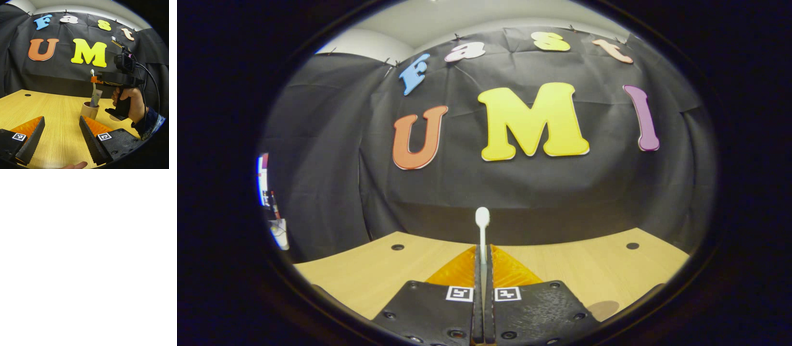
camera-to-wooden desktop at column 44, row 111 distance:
12 inches
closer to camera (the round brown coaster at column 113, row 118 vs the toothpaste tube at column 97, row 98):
the toothpaste tube
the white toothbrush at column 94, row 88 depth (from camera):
12 inches
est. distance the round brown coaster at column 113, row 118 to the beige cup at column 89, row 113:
7 inches
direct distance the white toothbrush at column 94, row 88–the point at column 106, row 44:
26 inches
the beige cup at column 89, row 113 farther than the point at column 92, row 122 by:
7 inches
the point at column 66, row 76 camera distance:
25 inches
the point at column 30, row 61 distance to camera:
21 inches
